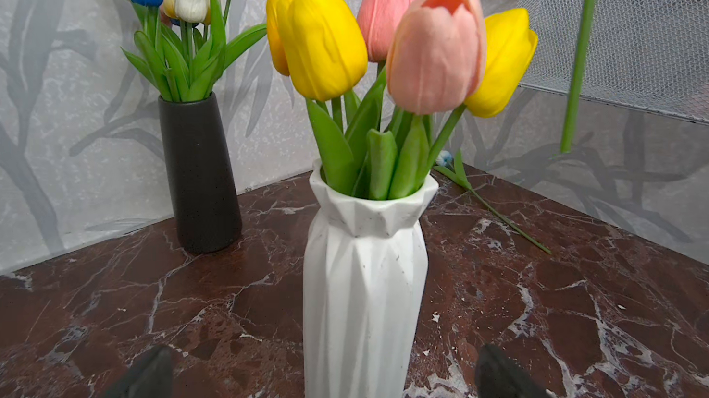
Q: Is the black vase located at <201, 182> found to the left or right of the white vase located at <365, 263> in this wrist-cam image?
A: left
Q: Up or down: where is the black vase located at <201, 182> in the image relative to the white vase located at <365, 263>?
A: up
Q: Toward the flower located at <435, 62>: does the white vase located at <365, 263> go closer to the camera or farther from the camera?
A: closer
Q: Gripper stays still; the flower moves. Left or right in the image to align?
A: left
Q: Would the fingertips end up beyond the black vase located at <201, 182> if the gripper moved forward exactly 150 millimetres?
A: no
Q: To get to the flower, does the black vase located at <201, 182> need to travel up or down in the frame?
A: up
